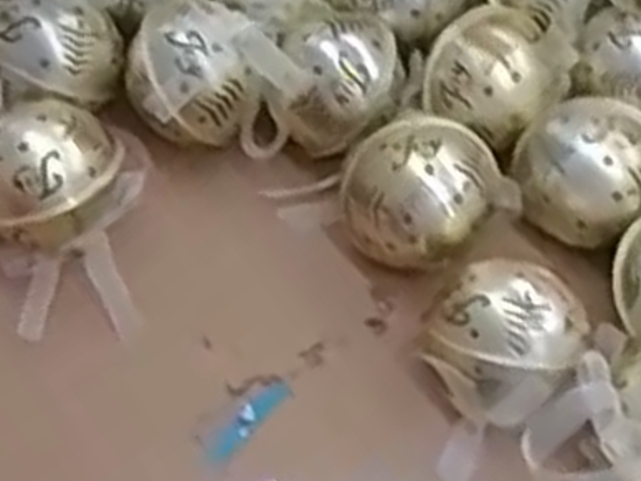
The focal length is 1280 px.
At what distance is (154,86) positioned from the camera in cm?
48.5

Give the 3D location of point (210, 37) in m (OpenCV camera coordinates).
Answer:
(-0.042, -0.078, 0.489)

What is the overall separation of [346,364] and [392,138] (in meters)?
0.088

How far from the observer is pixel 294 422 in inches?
18.84

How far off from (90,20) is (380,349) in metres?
0.170

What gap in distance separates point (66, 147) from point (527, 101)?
7.10 inches

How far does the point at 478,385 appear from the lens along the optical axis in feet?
1.476

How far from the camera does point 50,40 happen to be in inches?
19.12

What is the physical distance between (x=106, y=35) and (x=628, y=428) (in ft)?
0.802

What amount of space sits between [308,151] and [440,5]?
82mm

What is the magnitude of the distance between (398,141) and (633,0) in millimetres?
120

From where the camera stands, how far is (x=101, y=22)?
0.499m

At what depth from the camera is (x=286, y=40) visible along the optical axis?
0.511 meters

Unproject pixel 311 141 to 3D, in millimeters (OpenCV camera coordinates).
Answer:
(-4, -39, 504)

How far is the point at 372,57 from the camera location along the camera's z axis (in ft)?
1.624

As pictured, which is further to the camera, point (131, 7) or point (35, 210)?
point (131, 7)

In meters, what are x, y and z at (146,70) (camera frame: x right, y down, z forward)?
(-0.067, -0.066, 0.492)

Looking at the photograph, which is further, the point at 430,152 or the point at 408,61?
the point at 408,61

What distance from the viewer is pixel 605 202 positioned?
486 millimetres

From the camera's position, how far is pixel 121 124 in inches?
19.94
